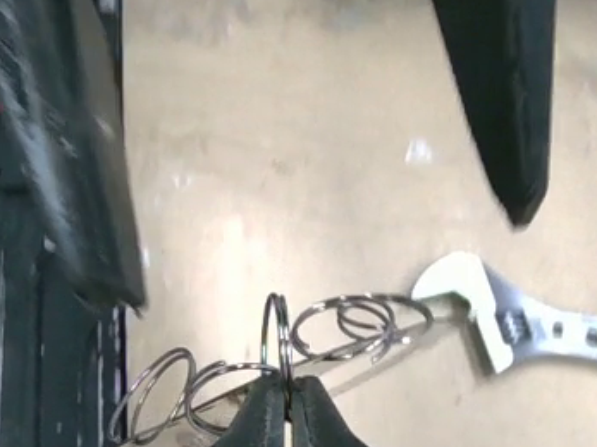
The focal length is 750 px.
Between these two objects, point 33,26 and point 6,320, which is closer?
point 33,26

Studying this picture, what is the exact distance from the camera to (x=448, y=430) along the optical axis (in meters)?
0.395

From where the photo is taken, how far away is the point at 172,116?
0.458m

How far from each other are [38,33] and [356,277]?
34.6 cm

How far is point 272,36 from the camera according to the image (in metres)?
0.490

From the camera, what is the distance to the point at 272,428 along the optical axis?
103mm

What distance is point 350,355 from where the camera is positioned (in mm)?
407

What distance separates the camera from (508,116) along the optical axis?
10.3 centimetres

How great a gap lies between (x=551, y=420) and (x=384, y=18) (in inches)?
10.96

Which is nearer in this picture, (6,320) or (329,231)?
(6,320)

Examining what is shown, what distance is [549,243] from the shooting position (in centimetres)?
44.9

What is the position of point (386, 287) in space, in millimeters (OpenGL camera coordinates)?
(50, -37, -426)

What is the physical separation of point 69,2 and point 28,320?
0.327 metres

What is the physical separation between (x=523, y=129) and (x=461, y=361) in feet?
1.073

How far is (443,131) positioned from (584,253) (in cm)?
11.4

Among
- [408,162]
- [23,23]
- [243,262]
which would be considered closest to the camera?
[23,23]

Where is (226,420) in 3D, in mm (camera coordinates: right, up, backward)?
(-38, -102, -386)

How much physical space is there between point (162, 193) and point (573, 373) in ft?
0.837

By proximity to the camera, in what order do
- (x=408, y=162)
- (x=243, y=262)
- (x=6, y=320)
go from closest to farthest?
(x=6, y=320) < (x=243, y=262) < (x=408, y=162)

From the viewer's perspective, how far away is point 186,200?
43.5 cm

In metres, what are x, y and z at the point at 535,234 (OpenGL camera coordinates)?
(0.143, -0.007, -0.451)

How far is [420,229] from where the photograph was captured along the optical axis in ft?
1.456

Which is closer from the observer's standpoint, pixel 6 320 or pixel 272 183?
pixel 6 320
